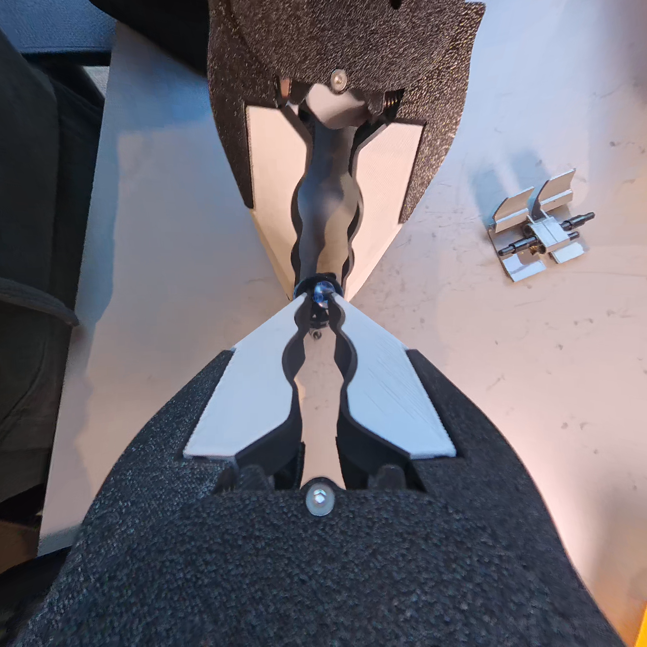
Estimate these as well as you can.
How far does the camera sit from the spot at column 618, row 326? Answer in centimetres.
18.7 centimetres
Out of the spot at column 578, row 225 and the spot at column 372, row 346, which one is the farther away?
the spot at column 578, row 225
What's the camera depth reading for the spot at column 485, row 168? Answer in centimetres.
19.1 centimetres
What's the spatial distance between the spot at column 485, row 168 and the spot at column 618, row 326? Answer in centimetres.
14.3 centimetres
